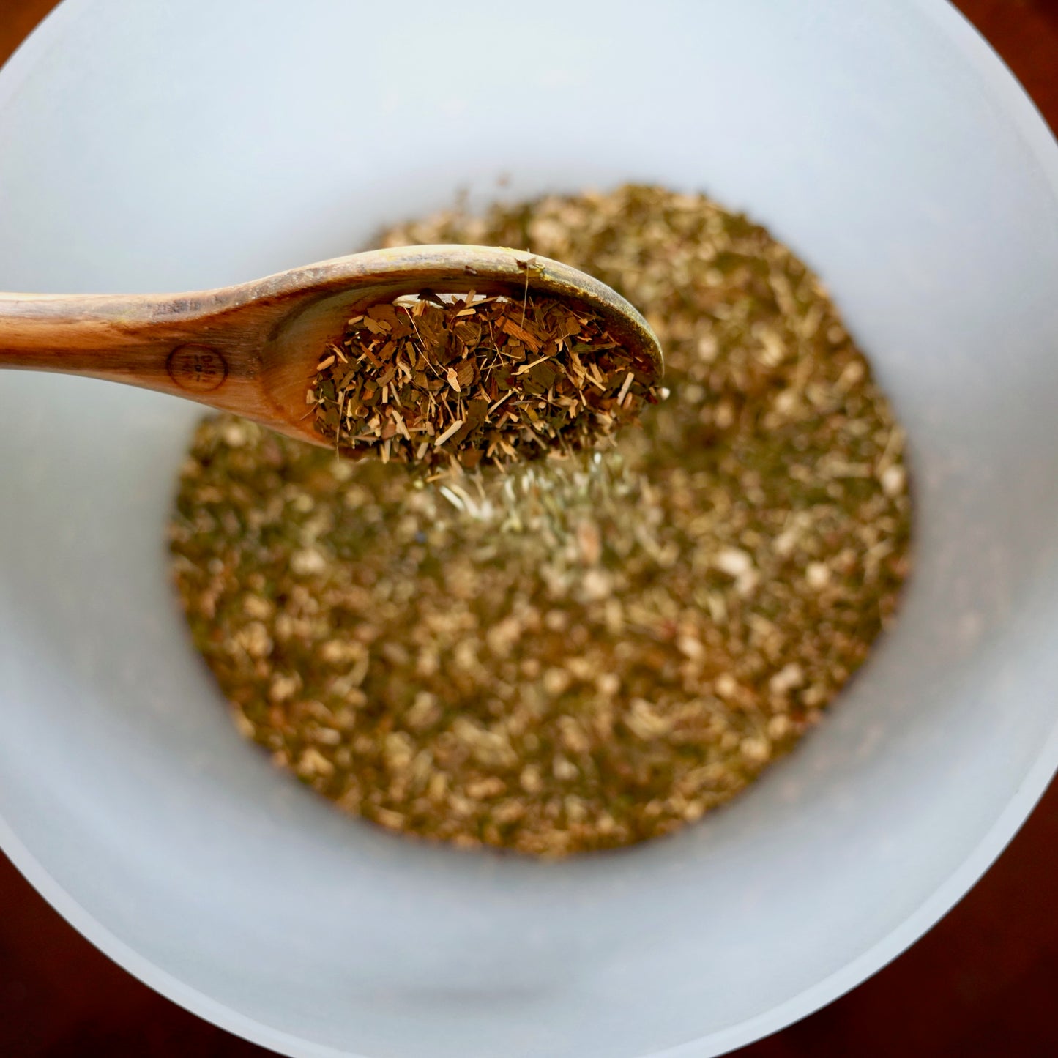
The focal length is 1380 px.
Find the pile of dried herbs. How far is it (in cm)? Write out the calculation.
Location: (568, 563)
Opposite edges: (240, 727), (886, 404)
Size in pixels = √((886 − 240)² + (727 − 404)²) = 722 px
Real size ≈ 12.5 cm
Distance from the camera = focal length × real size ÷ size in pixels = 1380 × 12.5 ÷ 722 = 23.9 cm
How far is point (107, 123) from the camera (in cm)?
22.6
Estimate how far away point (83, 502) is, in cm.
23.5
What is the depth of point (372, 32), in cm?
23.9
